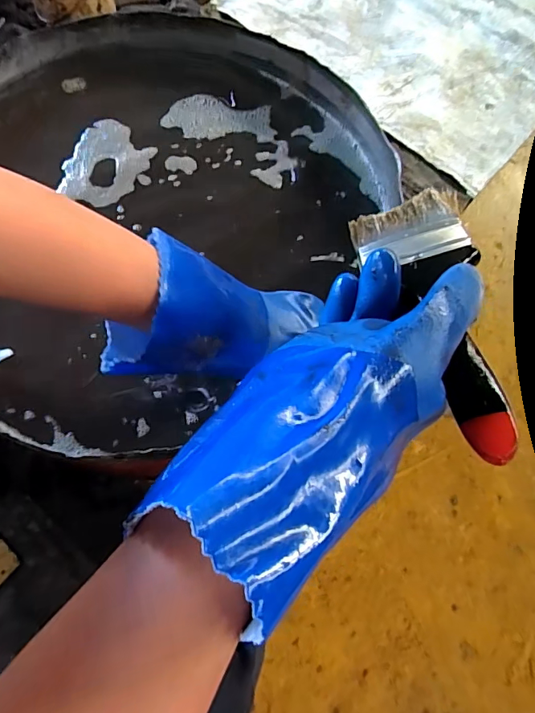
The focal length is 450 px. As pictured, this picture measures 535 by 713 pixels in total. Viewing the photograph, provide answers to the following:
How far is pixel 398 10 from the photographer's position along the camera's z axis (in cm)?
118.2

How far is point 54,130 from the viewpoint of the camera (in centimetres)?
62.2

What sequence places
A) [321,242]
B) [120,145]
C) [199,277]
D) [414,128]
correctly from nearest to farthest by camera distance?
[199,277]
[321,242]
[120,145]
[414,128]

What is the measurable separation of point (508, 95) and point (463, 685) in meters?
1.22

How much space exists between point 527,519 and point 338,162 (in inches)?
24.92

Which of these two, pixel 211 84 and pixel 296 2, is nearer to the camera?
pixel 211 84

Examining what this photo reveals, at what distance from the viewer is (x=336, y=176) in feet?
1.85

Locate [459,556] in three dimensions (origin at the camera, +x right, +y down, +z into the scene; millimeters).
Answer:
(305, 318, 716)

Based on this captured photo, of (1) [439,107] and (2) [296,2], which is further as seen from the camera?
(2) [296,2]

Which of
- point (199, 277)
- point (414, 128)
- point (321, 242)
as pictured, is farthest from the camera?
point (414, 128)

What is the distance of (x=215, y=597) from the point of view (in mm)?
175

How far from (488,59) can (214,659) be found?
139.8 centimetres

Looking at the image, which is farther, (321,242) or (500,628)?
(500,628)

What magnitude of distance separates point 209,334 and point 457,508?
580 mm

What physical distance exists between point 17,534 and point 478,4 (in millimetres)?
1578

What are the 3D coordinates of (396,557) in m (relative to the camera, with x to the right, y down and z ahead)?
(0.206, 0.322, 0.719)

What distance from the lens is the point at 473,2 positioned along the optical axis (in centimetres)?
116.1

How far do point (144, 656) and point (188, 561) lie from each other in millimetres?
35

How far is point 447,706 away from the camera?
2.087ft

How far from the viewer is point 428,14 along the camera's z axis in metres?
1.16

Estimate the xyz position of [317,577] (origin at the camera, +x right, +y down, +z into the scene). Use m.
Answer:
(0.080, 0.352, 0.714)

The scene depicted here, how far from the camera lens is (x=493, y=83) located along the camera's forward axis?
1.09 meters

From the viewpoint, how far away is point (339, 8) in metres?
1.18
